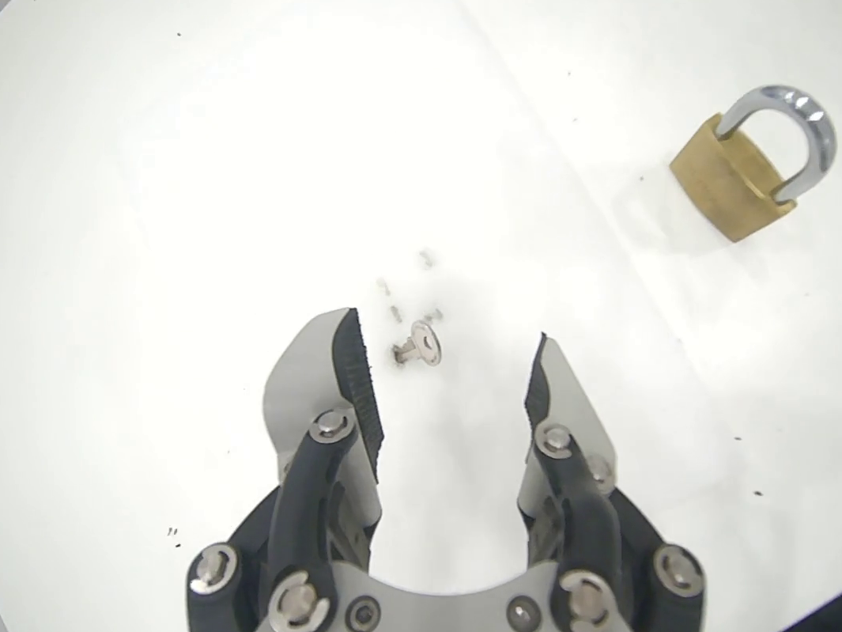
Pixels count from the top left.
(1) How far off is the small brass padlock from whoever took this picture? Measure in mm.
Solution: 138 millimeters
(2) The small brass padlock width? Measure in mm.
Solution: 40 millimeters
